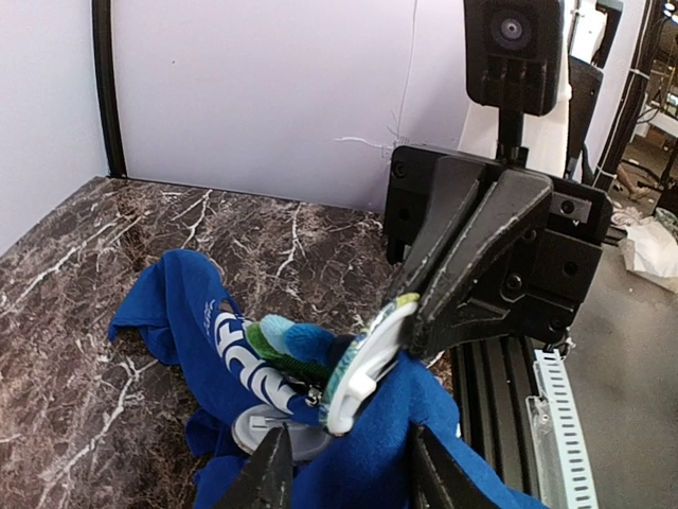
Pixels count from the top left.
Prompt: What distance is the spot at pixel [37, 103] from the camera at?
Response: Relative to the camera, the spot at pixel [37, 103] sits at a depth of 45.3 centimeters.

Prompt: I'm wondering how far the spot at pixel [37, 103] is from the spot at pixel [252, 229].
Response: The distance from the spot at pixel [252, 229] to the spot at pixel [37, 103] is 46.8 centimeters.

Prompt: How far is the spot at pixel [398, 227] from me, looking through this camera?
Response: The spot at pixel [398, 227] is at a depth of 17.3 centimeters.

